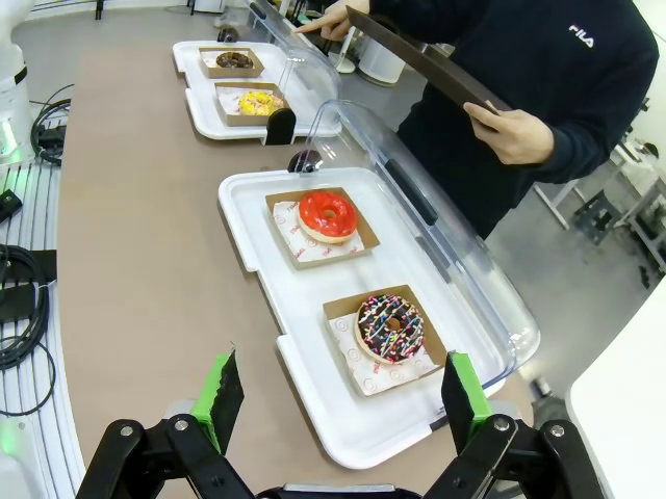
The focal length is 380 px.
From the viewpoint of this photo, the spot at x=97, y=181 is 20 inches away.
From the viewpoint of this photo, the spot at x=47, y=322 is 19 inches away.
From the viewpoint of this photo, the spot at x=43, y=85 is 74 inches away.
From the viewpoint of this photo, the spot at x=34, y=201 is 24 inches away.
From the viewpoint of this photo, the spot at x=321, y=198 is 23 inches away.
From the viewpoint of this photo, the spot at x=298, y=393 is 17 inches away.
